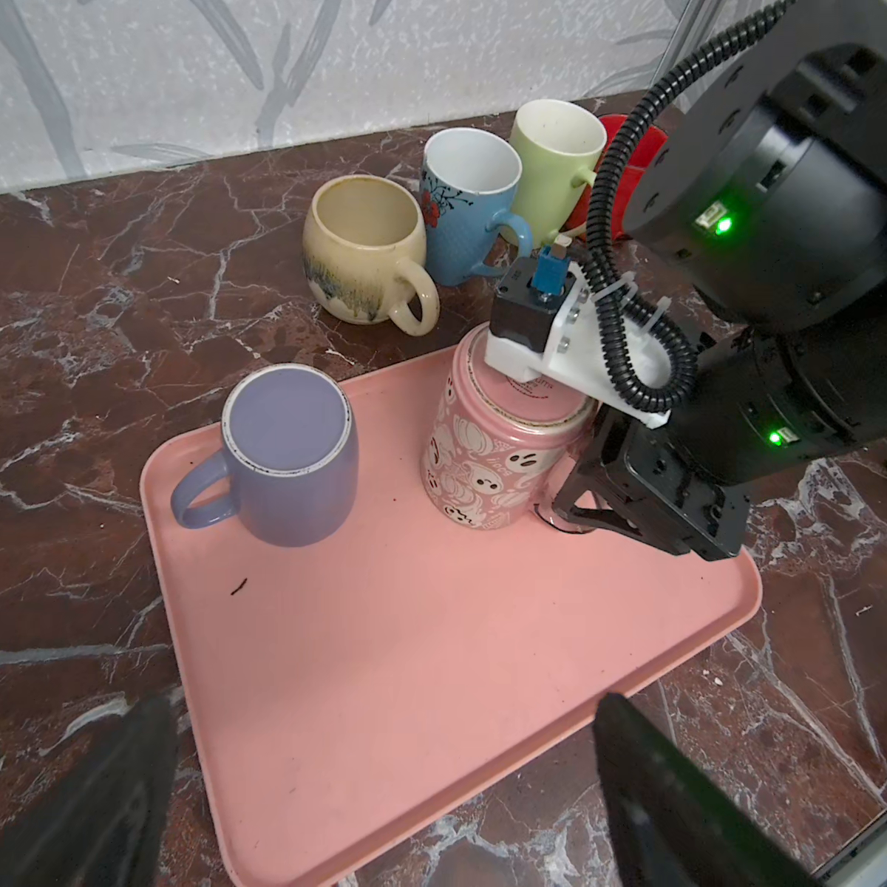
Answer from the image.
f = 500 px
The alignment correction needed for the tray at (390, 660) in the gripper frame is 3 millimeters right and 166 millimeters down.
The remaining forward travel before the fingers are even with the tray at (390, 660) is 160 millimeters.
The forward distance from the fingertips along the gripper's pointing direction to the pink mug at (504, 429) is 179 millimeters.
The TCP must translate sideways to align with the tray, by 3 millimeters right.
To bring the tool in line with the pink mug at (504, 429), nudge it right.
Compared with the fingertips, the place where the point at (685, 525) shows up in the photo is higher.
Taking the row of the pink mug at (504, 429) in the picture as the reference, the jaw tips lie below it.
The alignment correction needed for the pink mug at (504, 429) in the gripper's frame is 64 millimeters right and 27 millimeters down.
